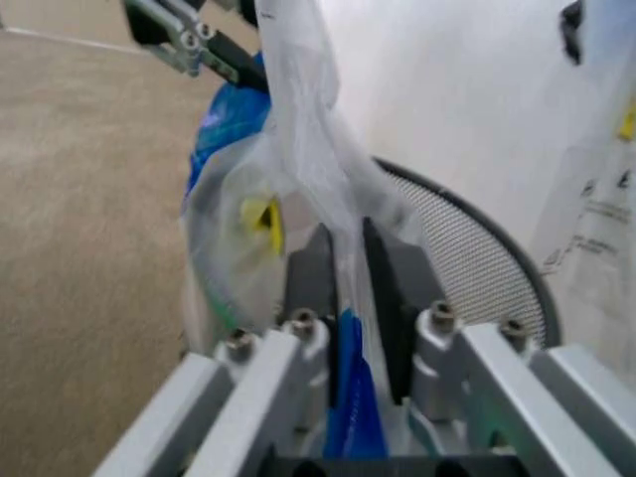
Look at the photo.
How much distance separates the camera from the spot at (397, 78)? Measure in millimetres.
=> 603 millimetres
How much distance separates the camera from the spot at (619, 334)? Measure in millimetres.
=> 339 millimetres
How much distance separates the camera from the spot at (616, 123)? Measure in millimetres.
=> 332 millimetres
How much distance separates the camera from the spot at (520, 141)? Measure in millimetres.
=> 418 millimetres
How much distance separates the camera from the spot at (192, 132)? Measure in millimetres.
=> 1111 millimetres
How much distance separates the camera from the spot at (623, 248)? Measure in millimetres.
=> 333 millimetres
